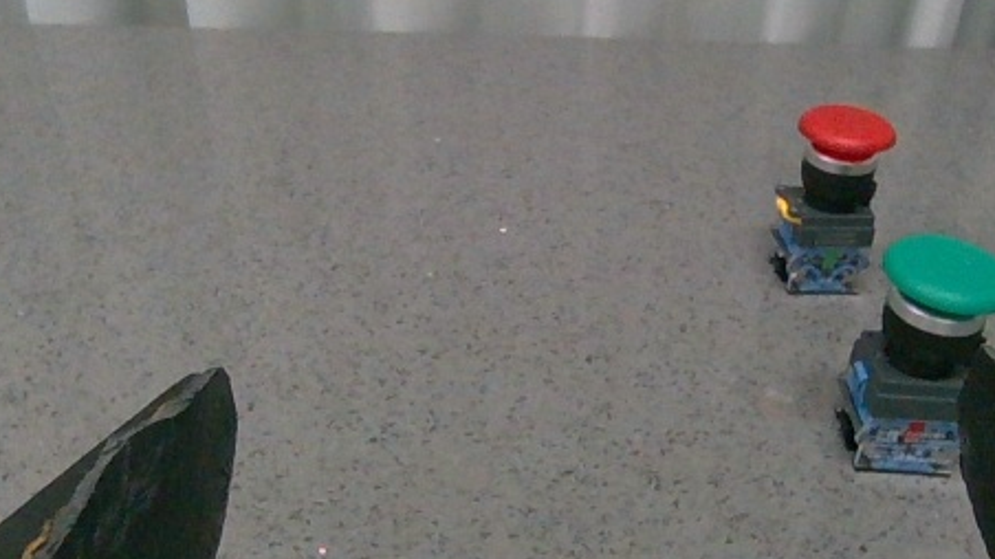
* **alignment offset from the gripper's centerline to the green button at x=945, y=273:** 121 mm right; 76 mm down
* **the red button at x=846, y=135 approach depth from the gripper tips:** 230 mm
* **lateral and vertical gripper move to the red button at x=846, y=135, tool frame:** 125 mm right; 77 mm down
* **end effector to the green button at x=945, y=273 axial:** 133 mm
